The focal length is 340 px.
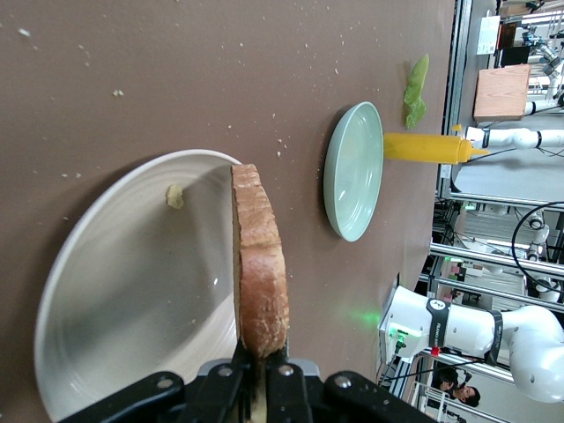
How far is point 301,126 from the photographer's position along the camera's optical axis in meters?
0.379

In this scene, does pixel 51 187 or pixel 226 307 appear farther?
pixel 226 307

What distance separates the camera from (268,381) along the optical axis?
11.2cm

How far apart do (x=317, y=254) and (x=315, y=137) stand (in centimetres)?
15.7

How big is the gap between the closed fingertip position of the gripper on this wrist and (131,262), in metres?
0.101

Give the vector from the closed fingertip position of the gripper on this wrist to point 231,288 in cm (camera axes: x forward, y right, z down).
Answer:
(13.0, -3.6, 0.1)

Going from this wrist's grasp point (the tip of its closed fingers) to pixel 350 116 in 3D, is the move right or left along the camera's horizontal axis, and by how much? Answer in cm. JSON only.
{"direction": "right", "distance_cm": 9.2}

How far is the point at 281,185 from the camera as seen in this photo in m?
0.360

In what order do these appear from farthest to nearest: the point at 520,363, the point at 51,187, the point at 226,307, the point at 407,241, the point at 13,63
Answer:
the point at 407,241 > the point at 520,363 > the point at 226,307 > the point at 51,187 > the point at 13,63

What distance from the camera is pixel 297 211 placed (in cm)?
40.0

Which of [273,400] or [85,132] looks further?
[85,132]

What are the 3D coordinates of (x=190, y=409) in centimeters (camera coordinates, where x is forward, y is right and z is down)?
(9.1, -2.5, 5.2)

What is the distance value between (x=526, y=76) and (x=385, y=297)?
246.5 cm

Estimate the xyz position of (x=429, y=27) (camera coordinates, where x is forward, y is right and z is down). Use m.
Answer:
(0.864, 0.369, -0.479)

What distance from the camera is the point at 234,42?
26.9 cm

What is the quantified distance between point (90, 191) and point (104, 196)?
2.0 centimetres

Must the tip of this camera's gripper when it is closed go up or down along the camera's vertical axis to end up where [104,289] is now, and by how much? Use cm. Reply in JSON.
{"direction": "up", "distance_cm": 2.0}

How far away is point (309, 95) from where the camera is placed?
1.262 feet

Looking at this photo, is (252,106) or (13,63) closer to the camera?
(13,63)

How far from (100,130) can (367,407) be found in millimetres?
187

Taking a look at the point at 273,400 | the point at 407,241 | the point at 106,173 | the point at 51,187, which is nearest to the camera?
the point at 273,400

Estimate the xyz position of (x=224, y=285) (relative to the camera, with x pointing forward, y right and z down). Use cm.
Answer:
(28.6, -5.1, 5.9)

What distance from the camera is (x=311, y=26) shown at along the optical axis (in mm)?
366

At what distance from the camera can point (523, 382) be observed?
715 mm

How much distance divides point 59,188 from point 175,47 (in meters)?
0.117

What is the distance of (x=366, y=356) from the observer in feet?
2.610

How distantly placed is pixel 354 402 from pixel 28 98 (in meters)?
0.188
